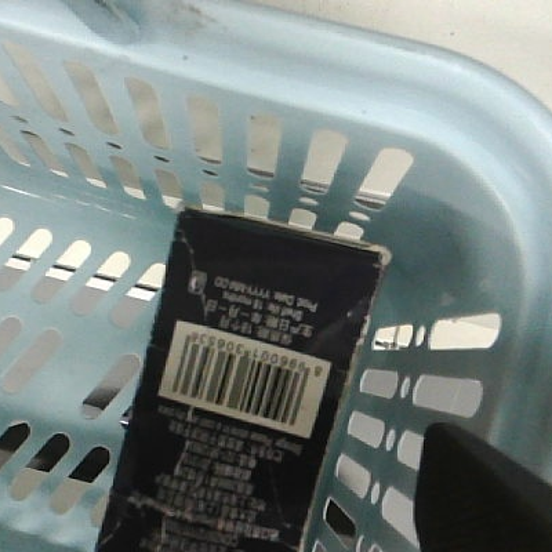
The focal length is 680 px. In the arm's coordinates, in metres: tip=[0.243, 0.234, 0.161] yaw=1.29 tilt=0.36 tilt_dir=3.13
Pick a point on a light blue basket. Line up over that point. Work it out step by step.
Light blue basket: pixel (72, 120)
Spot straight below the gripper: (199, 467)
Error right in the picture ≈ -0.047 m
Error up in the picture ≈ 0.085 m
Picture right, in the arm's axes = (cos(yaw), sin(yaw)) = (cos(1.29), sin(1.29)) = (0.277, 0.961)
Picture up, in the arm's axes = (-sin(yaw), cos(yaw)) = (-0.961, 0.277)
Move = error right · picture right + error up · picture up = -0.047 · (0.277, 0.961) + 0.085 · (-0.961, 0.277) = (-0.095, -0.022) m
New position = tip + move = (0.243, 0.234) + (-0.095, -0.022) = (0.148, 0.212) m
Length of the move = √((-0.095)² + (-0.022)²) = 0.098 m
Lined up before the move (within 0.02 m)? 0.098 ≥ 0.02, so no
